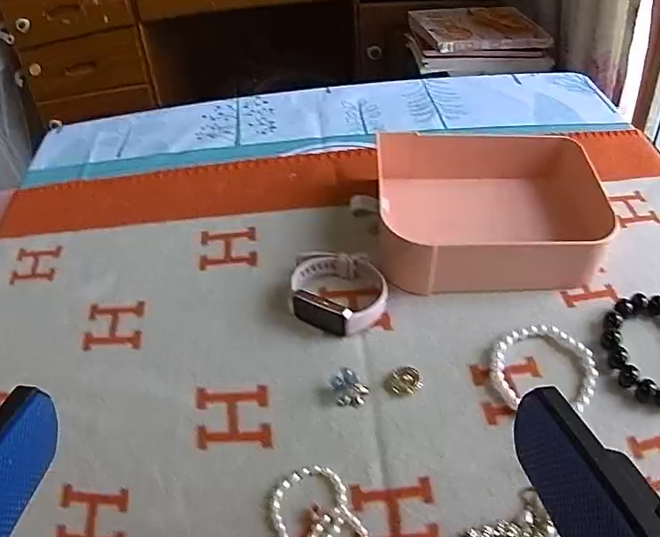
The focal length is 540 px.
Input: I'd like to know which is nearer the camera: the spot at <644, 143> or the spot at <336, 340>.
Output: The spot at <336, 340>
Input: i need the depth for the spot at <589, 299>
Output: 367 millimetres
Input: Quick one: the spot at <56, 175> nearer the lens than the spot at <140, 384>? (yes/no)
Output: No
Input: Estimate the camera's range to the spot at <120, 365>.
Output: 351 millimetres
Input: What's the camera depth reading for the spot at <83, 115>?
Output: 1256 millimetres
